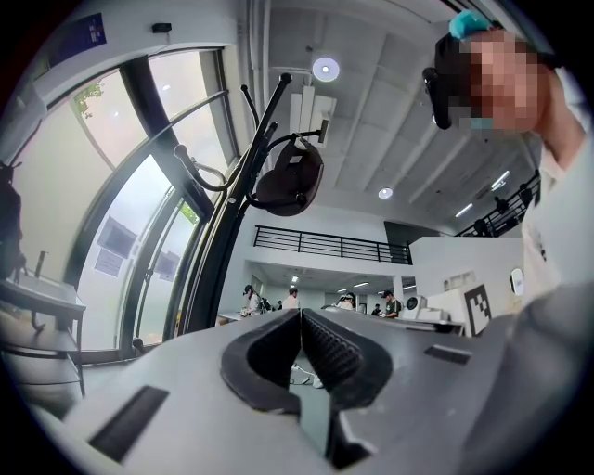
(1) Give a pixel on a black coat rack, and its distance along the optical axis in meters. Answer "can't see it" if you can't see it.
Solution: <232, 212>, 0.23 m
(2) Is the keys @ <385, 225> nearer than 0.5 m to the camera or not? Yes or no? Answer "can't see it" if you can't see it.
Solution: can't see it
